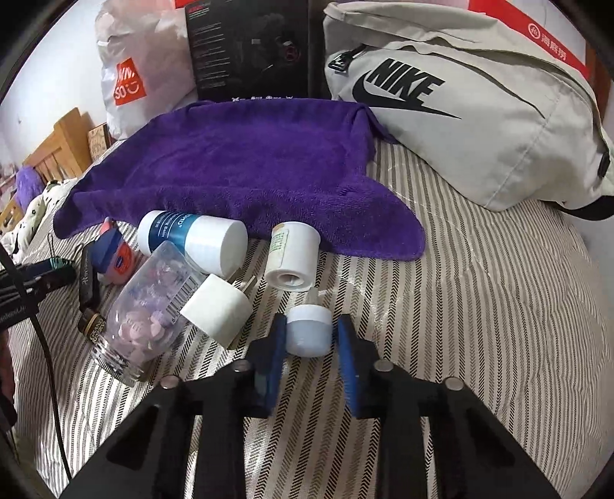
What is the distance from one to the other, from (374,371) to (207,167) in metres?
0.236

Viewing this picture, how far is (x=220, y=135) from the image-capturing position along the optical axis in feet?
0.861

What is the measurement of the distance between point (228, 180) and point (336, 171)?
0.324 ft

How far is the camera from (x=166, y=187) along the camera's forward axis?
0.144m

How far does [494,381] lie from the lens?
99 millimetres

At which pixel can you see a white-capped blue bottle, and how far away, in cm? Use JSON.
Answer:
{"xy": [196, 242], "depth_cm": 12.3}

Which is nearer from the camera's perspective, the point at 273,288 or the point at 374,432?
the point at 374,432

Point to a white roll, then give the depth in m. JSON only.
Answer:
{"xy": [294, 257], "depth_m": 0.122}

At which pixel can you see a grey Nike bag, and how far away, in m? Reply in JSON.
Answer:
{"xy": [480, 115], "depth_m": 0.133}

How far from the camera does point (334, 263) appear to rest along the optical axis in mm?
150

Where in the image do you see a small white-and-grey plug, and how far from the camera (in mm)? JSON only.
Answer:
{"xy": [309, 330], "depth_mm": 107}

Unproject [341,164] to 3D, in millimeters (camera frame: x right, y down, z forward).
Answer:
(28, -92, 210)

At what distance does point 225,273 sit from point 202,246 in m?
0.021

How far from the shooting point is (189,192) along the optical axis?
0.464 ft

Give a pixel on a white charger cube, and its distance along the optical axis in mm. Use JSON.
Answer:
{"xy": [219, 307], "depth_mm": 108}

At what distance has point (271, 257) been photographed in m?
0.126

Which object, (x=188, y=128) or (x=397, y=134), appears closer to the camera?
(x=397, y=134)

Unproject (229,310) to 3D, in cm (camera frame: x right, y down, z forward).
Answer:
(-4.0, 2.4, 10.9)

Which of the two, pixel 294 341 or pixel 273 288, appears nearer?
pixel 294 341

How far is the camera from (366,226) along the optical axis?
13.7 cm

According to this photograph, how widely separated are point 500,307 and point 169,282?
0.710 ft

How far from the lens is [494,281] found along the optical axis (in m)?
0.141
